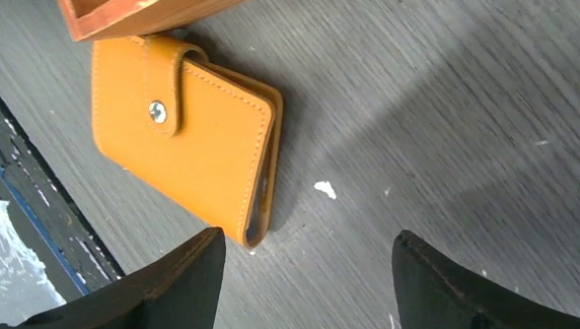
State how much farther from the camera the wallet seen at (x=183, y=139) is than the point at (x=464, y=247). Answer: 3.9 centimeters
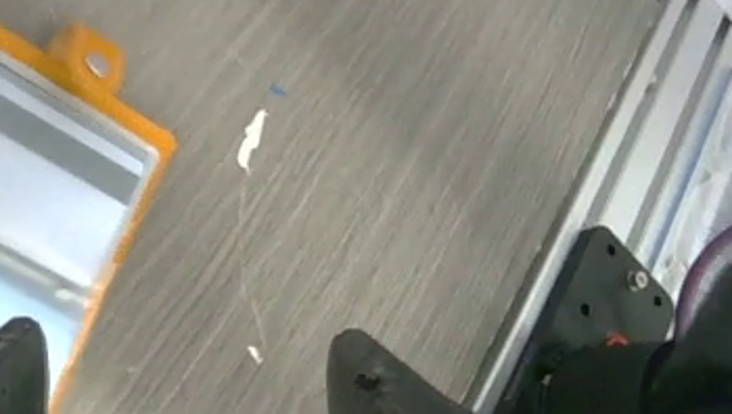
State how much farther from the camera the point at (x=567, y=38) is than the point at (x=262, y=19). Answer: 12.6 centimeters
